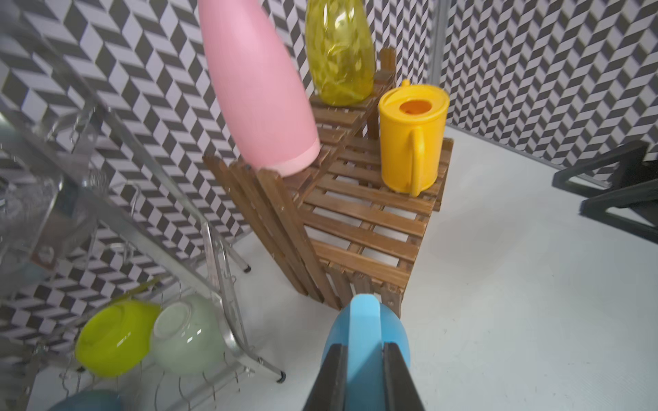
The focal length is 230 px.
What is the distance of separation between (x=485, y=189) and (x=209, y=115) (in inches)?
24.32

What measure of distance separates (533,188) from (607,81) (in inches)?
9.42

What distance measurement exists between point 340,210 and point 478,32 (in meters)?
0.625

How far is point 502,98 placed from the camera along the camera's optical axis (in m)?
0.641

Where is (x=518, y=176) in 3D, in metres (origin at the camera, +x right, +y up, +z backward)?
(0.441, 0.095, -0.582)

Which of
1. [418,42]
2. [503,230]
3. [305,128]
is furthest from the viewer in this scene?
[418,42]

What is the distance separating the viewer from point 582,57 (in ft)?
1.617

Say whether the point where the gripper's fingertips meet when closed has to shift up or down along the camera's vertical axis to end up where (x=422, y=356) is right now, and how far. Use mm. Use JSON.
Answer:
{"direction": "down", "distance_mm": 155}

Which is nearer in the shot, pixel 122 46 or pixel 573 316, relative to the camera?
pixel 122 46

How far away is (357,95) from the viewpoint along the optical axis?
1.012 ft

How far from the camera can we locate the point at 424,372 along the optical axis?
346 millimetres

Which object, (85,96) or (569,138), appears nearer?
(85,96)

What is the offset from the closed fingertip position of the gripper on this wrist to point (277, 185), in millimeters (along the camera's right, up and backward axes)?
(-56, 74, -100)

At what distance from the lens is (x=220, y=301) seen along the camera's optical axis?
27.0cm

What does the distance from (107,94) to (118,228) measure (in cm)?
28.4

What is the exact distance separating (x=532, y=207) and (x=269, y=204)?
0.565 meters

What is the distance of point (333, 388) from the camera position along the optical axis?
0.217ft

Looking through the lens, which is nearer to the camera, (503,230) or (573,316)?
(573,316)

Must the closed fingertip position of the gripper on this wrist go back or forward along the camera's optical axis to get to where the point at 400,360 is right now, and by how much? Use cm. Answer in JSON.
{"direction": "back", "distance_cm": 2.0}

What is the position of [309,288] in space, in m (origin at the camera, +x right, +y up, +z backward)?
(-0.056, -0.114, -0.386)

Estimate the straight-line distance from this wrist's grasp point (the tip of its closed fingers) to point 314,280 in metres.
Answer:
0.251

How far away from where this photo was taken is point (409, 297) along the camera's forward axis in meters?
0.417

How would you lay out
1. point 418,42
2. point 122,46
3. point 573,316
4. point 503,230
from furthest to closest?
point 418,42, point 503,230, point 573,316, point 122,46

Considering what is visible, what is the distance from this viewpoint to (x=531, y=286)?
0.403 meters

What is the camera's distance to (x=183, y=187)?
0.454 m

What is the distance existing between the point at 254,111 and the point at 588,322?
54.6 cm

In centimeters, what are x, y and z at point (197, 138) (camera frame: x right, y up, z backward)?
(-27.2, 13.6, -43.0)
